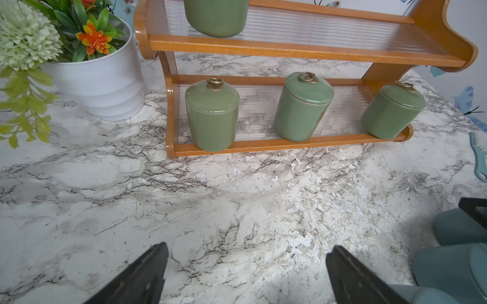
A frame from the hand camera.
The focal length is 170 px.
Can you estimate how wide the end green canister at (212, 97) actually is?
A: 6 in
B: 3 in
C: 4 in
D: 2 in
B
Give me the width of the sage green canister at (308, 93), please. Round it.
3 in.
